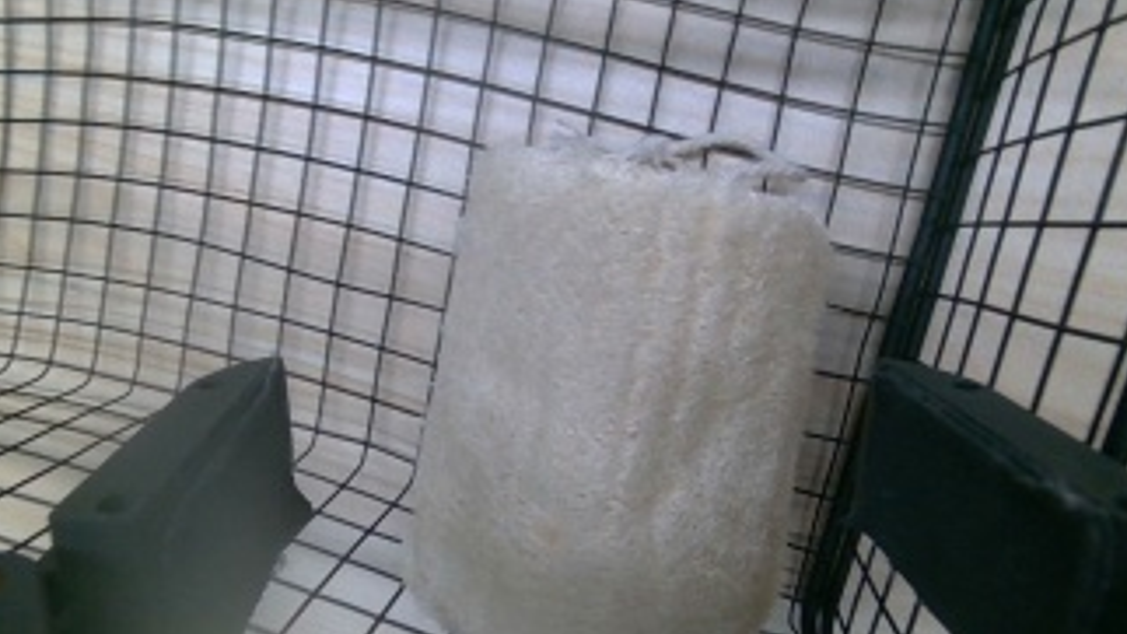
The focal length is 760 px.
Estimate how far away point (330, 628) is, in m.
0.198
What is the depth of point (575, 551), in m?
0.108
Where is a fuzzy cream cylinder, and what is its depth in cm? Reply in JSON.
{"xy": [624, 408], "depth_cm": 10.5}
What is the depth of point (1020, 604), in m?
0.068
